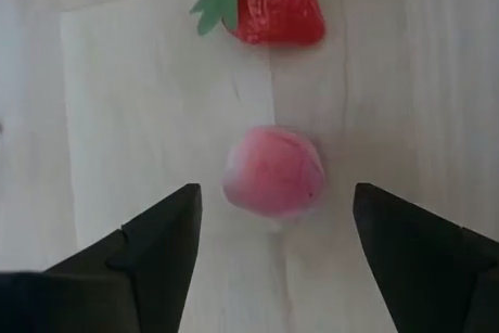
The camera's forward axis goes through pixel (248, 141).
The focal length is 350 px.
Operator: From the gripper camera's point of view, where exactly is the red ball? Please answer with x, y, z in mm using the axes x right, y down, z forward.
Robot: (8, 10, 106)
